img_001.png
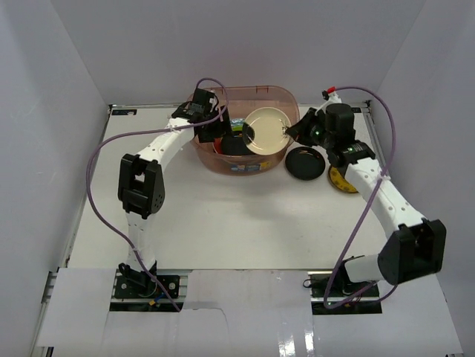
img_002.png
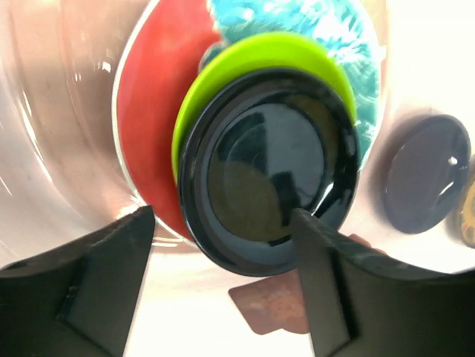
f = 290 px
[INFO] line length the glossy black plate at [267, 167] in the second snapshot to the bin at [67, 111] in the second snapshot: 14.9 cm
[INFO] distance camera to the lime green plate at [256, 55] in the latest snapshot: 18.4 cm
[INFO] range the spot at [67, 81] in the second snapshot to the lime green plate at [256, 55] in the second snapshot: 13.2 cm
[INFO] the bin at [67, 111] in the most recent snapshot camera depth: 20.6 cm
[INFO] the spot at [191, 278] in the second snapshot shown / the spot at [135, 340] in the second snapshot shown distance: 8.0 cm
